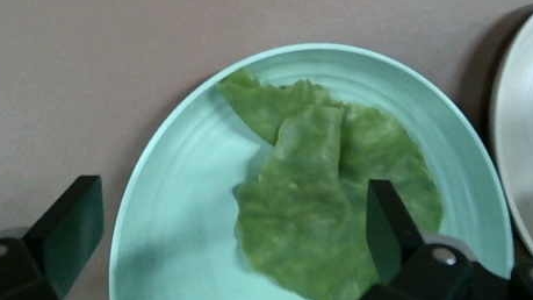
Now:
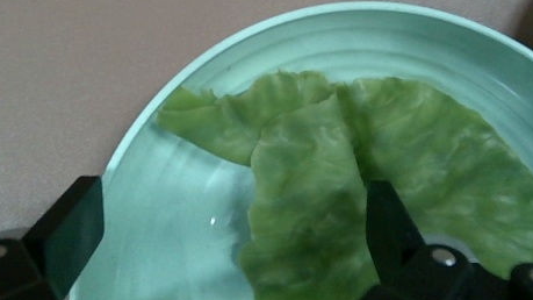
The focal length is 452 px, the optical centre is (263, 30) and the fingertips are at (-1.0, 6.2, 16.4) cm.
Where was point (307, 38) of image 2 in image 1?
[324, 63]
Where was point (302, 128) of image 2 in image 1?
[320, 120]
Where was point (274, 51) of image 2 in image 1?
[300, 64]
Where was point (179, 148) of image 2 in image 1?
[218, 113]
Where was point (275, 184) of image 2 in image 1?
[291, 150]
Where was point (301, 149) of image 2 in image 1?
[315, 134]
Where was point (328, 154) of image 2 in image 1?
[330, 142]
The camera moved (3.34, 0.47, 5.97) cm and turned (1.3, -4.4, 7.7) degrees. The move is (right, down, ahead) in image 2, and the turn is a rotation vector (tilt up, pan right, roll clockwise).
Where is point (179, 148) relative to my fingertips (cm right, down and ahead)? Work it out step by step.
In image 1: (218, 113)
Lens distortion: small
Corrected for the turn = (218, 113) rotated by (-1.3, 4.4, -7.7) degrees = (265, 126)
Disparity in x = 265 - 179 = 86 px
Pixels from centre = 265 - 263 = 2 px
Depth = (focal length * move right - pixels from centre * move ahead) / disparity = (452 * 3.34 - 2 * 5.97) / 86 = (1509.68 - 11.94) / 86 = 1497.74 / 86 = 17.4 cm
Right of the camera = (x - centre x) * depth / focal length = (179 - 263) * 17.4 / 452 = -3.2 cm
Down from the camera = (y - centre y) * depth / focal length = (148 - 30) * 17.4 / 452 = 4.5 cm
Offset = (right, down, depth) - fingertips = (-3.2, 4.5, 17.4) - (-1.0, 6.2, 16.4) = (-2.2, -1.7, 1.0) cm
Between the fingers? maybe
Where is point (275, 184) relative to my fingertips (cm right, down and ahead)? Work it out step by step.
In image 1: (291, 150)
Lens distortion: small
Corrected for the turn = (291, 150) rotated by (-1.3, 4.4, -7.7) degrees = (343, 155)
Disparity in x = 343 - 275 = 68 px
Pixels from centre = 343 - 263 = 80 px
Depth = (focal length * move right - pixels from centre * move ahead) / disparity = (452 * 3.34 - 80 * 5.97) / 68 = (1509.68 - 477.6) / 68 = 1032.08 / 68 = 15.2 cm
Right of the camera = (x - centre x) * depth / focal length = (275 - 263) * 15.2 / 452 = 0.4 cm
Down from the camera = (y - centre y) * depth / focal length = (184 - 30) * 15.2 / 452 = 5.2 cm
Offset = (right, down, depth) - fingertips = (0.4, 5.2, 15.2) - (-1.0, 6.2, 16.4) = (1.4, -1.0, -1.2) cm
Between the fingers? maybe
